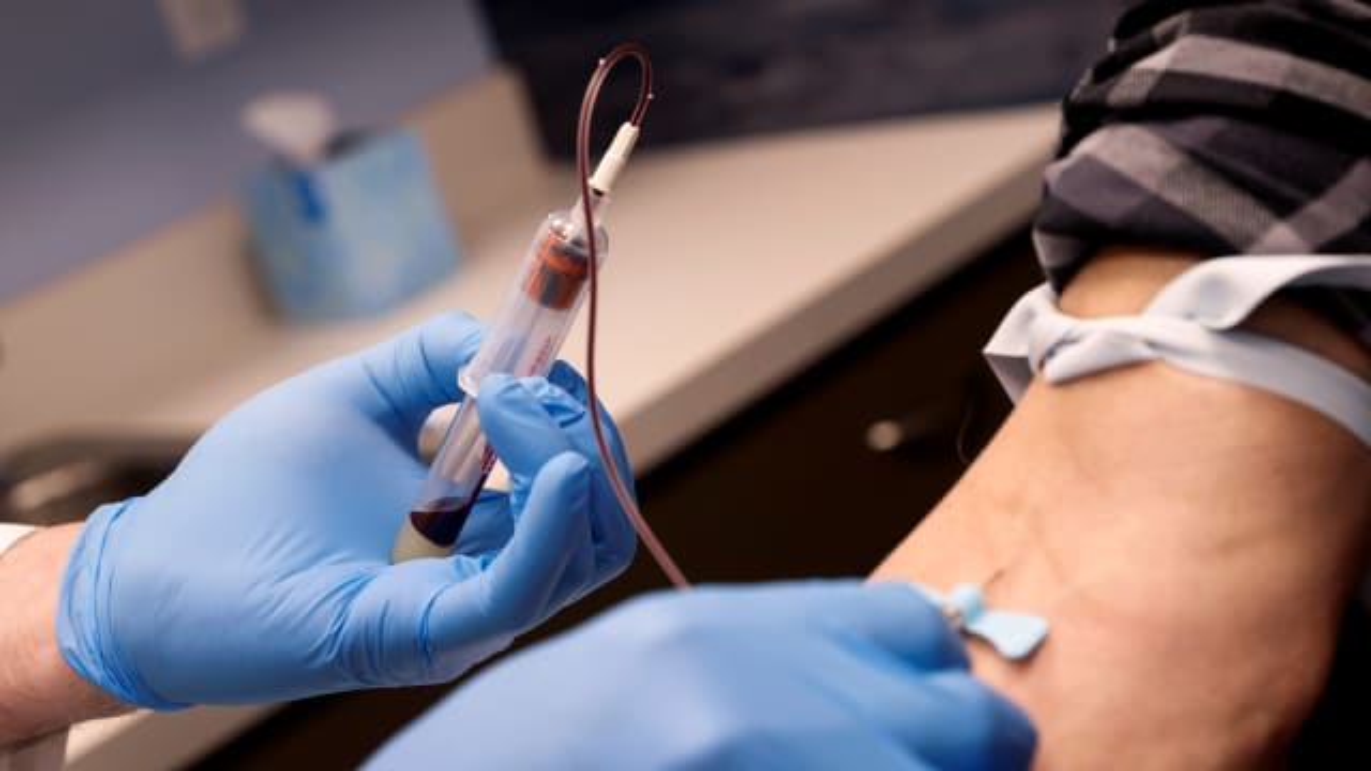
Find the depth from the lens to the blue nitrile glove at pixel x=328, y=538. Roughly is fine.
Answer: Approx. 79 cm
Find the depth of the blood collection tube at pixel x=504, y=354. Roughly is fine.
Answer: Approx. 76 cm
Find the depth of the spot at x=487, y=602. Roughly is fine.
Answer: Approx. 73 cm
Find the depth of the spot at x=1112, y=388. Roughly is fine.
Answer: Approx. 73 cm
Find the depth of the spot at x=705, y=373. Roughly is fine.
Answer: Approx. 109 cm
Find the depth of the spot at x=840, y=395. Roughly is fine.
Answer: Approx. 119 cm
